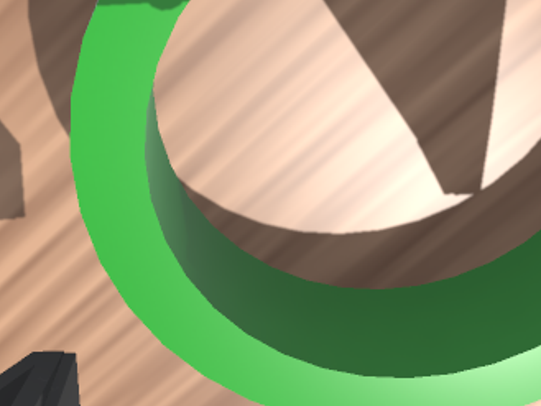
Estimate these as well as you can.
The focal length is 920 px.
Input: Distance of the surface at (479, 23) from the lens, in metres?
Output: 0.141 metres
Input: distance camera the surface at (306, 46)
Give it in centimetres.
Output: 14.0 centimetres
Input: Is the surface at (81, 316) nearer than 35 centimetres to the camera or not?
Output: yep
